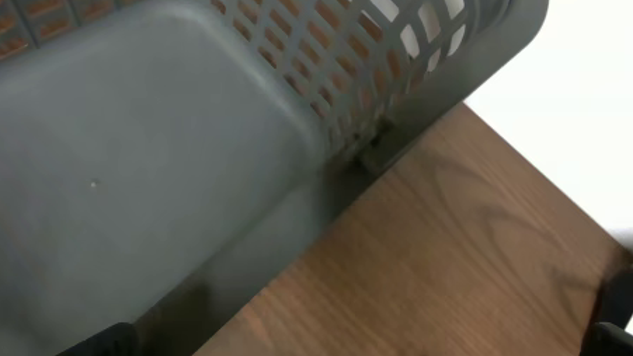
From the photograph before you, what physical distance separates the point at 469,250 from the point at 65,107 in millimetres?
393

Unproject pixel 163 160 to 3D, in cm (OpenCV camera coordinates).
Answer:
(-12.3, -1.4, 38.4)

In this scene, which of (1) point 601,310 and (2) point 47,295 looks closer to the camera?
(2) point 47,295

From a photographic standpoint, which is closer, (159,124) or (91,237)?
(91,237)

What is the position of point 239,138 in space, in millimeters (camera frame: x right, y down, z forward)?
(-66, -35, 410)

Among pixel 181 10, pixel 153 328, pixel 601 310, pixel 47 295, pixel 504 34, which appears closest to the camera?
pixel 153 328

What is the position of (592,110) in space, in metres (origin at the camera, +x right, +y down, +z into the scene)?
(0.282, -0.070, 0.439)

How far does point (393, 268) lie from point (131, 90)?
28.4cm

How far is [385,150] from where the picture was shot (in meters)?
0.155

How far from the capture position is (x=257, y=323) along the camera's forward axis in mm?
394

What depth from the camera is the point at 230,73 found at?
0.426 meters

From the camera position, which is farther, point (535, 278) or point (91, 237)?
point (535, 278)

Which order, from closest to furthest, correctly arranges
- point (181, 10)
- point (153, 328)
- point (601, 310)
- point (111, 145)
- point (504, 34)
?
point (153, 328)
point (504, 34)
point (111, 145)
point (181, 10)
point (601, 310)

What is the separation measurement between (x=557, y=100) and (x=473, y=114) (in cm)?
10.1

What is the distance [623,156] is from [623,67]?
0.106 m

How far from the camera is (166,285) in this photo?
0.358 metres

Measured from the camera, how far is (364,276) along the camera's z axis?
431mm

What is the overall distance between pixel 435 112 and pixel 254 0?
269 mm

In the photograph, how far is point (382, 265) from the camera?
44.0cm

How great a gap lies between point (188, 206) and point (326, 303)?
14.8cm

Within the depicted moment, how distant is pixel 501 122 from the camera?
1.741 feet

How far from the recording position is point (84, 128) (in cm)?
37.3

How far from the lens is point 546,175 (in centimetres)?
53.4
